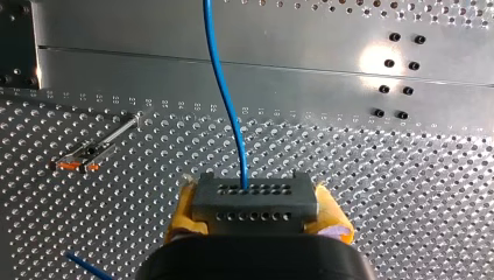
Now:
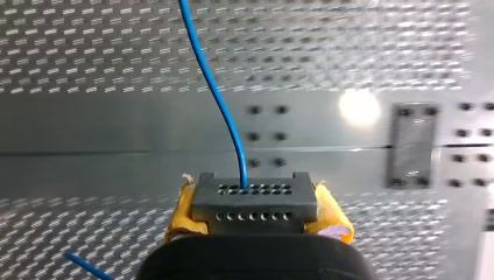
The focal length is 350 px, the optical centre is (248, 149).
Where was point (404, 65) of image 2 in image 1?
out of view
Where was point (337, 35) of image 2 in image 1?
out of view
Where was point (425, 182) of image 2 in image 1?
out of view
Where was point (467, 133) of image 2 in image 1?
out of view
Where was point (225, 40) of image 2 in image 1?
out of view
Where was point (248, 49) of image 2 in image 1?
out of view
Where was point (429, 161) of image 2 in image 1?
out of view
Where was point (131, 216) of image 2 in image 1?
[261, 127]
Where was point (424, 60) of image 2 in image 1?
out of view
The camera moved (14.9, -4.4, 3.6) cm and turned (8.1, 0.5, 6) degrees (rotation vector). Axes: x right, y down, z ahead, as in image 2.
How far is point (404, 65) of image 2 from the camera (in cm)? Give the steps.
Same point in image 1: out of view, so can't triangulate
Depth by eye ≈ 39.1 cm
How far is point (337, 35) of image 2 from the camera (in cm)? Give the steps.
Same point in image 1: out of view, so can't triangulate
Depth by eye ≈ 38.3 cm
